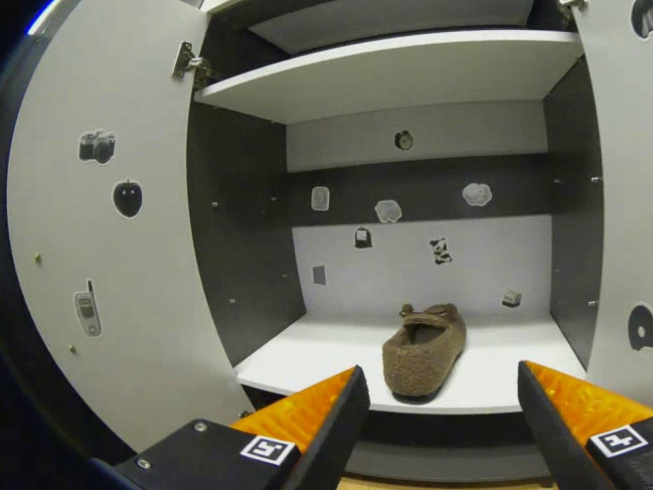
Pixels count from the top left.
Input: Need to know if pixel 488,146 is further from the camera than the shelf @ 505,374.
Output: yes
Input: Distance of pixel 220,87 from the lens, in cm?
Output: 38.3 cm, roughly.
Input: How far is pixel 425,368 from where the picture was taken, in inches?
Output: It's about 12.9 in away.
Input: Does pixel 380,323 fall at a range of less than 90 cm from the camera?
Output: yes
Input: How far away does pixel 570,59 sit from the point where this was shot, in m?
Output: I'd say 0.229 m.
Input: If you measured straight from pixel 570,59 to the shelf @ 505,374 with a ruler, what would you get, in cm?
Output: About 48.1 cm apart.
